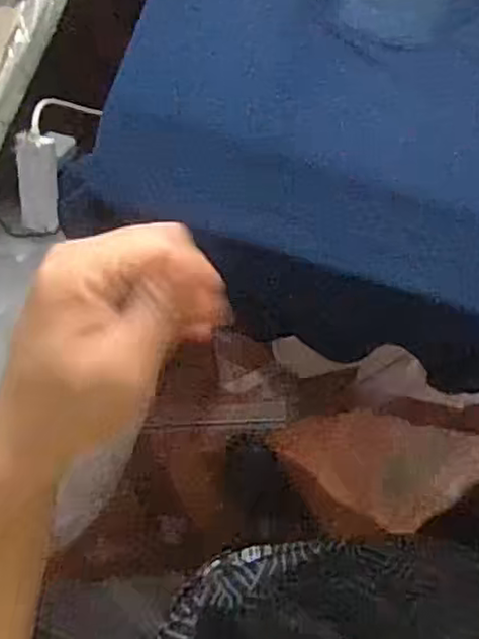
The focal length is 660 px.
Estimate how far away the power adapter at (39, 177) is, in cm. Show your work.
Edges: (34, 134), (42, 235)
Actual span ≈ 12.0 cm
Span in pixels = √((42 - 34)² + (235 - 134)²) = 101 px
Depth = focal length × actual span / span in pixels = 660 × 12.0 / 101 = 78.4 cm
